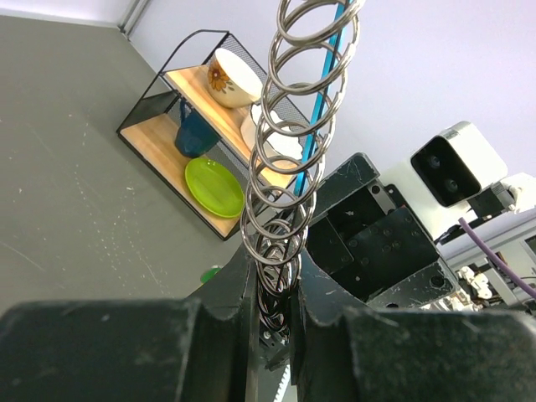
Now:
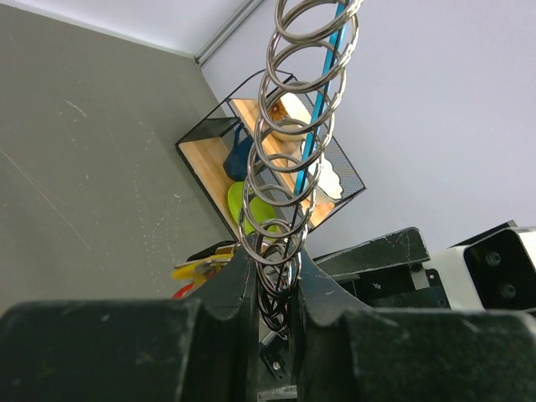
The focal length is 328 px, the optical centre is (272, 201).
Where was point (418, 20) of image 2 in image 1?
out of view
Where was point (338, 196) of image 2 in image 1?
[299, 156]
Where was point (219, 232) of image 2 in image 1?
[185, 216]
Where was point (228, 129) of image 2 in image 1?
[172, 103]
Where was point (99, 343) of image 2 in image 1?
on the gripper
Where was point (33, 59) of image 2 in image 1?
out of view
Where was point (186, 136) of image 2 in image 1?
[126, 119]
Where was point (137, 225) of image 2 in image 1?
[92, 230]
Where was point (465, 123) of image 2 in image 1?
[416, 57]
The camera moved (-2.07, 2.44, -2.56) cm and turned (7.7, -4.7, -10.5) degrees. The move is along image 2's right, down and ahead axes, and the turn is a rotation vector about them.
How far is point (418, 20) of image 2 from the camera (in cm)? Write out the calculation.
Same point in image 1: out of view, so can't triangulate
Estimated depth: about 71.0 cm
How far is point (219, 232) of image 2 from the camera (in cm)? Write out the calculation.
Same point in image 1: (185, 216)
Lens distortion: small
Without the rotation = (185, 216) rotated by (-7.7, 4.7, 10.5) degrees = (207, 246)
Parallax in y = 246 - 232 = 14 px
Pixels from centre = 246 - 201 = 45 px
Depth = (focal length * move down - pixels from centre * move ahead) / parallax = (328 * 2.44 - 45 * (-2.56)) / 14 = (800.32 - (-115.2)) / 14 = 915.52 / 14 = 65.4 cm
